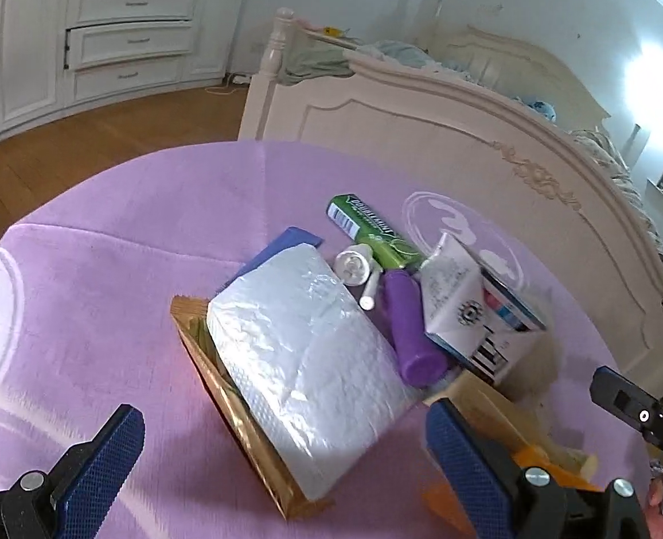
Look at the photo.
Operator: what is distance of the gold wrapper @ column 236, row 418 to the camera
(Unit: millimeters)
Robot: 123 mm
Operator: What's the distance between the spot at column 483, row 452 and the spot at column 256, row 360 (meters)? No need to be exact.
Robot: 0.09 m
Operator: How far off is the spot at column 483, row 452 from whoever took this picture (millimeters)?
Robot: 78 mm
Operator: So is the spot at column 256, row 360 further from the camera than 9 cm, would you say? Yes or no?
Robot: yes
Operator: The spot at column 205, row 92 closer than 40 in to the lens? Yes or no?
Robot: no
